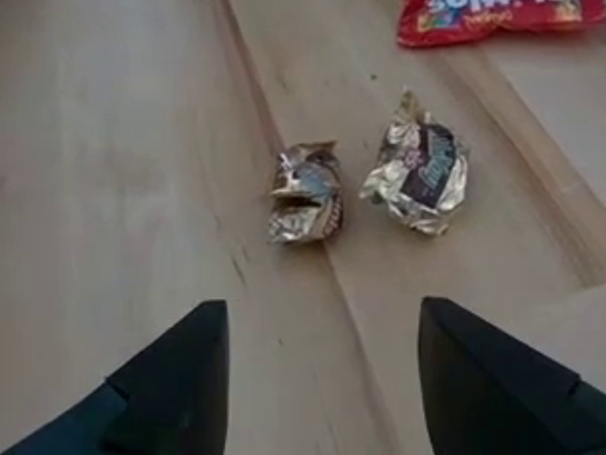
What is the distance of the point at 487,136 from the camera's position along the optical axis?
0.250 m

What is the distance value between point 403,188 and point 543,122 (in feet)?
0.230

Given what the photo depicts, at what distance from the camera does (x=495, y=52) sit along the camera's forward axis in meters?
0.276

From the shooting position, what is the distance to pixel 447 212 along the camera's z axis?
8.70 inches

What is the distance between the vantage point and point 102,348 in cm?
21.7

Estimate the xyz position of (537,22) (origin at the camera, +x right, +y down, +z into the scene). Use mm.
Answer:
(95, -84, 272)

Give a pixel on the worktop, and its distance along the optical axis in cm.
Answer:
[2, 212], 26.1 cm

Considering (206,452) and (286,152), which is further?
(286,152)

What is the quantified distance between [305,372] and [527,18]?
0.174 metres

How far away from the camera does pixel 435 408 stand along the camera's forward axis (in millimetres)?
95

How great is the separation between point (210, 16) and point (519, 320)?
0.686 ft

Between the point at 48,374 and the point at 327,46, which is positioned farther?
the point at 327,46

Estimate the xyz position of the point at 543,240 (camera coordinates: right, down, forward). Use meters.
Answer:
(0.078, 0.004, 0.220)

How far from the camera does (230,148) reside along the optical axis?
264mm

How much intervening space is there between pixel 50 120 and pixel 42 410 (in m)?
0.141

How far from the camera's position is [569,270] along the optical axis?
0.213 meters

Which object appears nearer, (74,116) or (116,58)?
(74,116)

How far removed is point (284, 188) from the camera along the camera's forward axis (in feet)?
0.740
